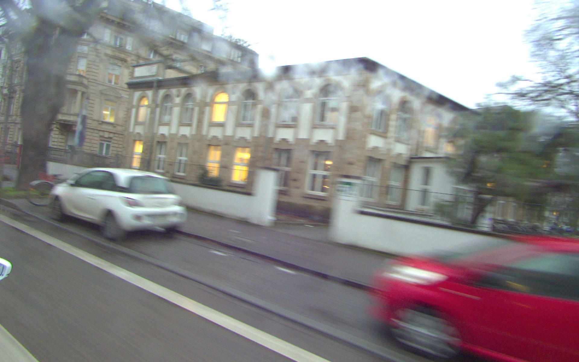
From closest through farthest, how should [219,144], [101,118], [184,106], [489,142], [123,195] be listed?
1. [123,195]
2. [489,142]
3. [219,144]
4. [184,106]
5. [101,118]

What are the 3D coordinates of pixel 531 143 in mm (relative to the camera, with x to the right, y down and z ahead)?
(8700, -1585, 10754)

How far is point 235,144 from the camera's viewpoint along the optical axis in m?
19.0

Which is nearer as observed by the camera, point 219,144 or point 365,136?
point 365,136

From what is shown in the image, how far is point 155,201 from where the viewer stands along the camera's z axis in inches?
265

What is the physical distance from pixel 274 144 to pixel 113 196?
458 inches

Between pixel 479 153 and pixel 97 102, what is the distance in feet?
115

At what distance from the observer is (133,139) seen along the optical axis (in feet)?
80.8

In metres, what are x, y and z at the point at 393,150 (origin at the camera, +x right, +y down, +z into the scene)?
(5.66, -2.06, 16.43)

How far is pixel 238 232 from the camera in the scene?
8.49 meters

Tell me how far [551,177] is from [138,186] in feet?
38.4

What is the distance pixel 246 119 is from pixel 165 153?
7.68 meters

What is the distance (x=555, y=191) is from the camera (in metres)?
8.44

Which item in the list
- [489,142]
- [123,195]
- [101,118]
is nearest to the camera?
[123,195]

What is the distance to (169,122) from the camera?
74.5 ft

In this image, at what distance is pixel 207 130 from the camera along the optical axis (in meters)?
20.3

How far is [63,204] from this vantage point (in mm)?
7256

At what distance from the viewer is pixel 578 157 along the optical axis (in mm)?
10491

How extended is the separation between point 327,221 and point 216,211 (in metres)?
4.54

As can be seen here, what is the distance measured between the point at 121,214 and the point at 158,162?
60.5 feet

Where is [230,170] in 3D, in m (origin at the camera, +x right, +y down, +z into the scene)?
(-3.88, -1.14, 19.07)

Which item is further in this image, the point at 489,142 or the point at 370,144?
the point at 370,144

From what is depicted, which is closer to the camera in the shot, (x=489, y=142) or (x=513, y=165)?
(x=513, y=165)
